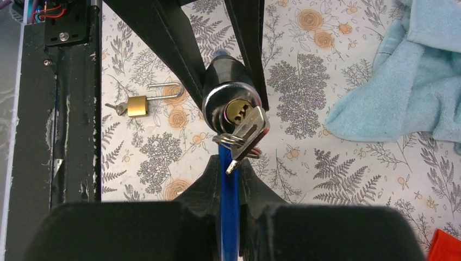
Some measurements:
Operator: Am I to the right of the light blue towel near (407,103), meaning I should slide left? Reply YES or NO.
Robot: NO
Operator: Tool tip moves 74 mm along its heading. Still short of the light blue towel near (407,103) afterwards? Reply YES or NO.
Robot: YES
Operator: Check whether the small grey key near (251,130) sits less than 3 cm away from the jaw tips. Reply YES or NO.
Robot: NO
